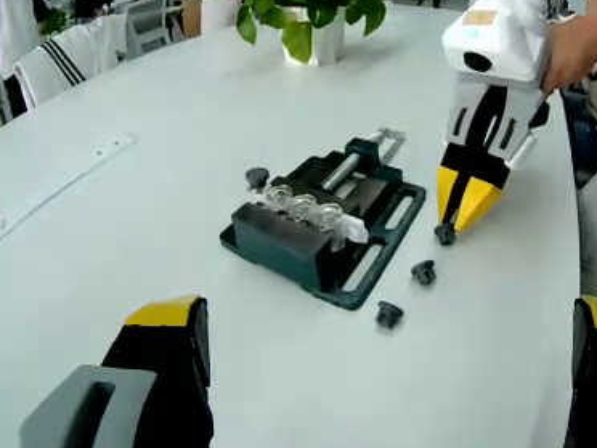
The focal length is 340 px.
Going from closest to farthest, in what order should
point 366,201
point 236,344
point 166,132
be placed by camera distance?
point 236,344 < point 366,201 < point 166,132

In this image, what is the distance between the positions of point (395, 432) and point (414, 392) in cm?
2.9

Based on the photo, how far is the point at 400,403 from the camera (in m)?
0.179

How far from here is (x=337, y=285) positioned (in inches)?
9.77

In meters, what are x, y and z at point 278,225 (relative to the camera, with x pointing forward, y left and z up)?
(0.245, 0.015, -0.001)

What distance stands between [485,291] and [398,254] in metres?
0.076

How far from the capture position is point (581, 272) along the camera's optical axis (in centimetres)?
23.7

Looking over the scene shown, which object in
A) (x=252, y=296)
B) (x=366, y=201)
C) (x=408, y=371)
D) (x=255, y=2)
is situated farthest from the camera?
(x=255, y=2)

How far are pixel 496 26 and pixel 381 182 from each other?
0.169m

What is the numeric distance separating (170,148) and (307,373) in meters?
0.361

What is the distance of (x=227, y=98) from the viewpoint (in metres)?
0.569

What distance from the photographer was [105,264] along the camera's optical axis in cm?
29.1

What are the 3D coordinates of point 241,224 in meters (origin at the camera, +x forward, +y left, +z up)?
(0.255, 0.043, -0.001)

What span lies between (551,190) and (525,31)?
0.199 m

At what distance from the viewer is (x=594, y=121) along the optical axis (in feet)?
2.511

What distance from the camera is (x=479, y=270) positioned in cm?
24.0

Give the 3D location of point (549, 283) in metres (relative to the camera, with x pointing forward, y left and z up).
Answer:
(0.214, -0.192, -0.057)

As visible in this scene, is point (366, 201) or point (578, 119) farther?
point (578, 119)

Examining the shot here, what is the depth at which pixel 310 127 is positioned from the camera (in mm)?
450

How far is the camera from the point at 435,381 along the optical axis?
184 mm

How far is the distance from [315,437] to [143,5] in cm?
340.0

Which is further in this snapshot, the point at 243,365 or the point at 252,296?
the point at 252,296

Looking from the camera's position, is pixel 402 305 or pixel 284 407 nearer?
pixel 284 407
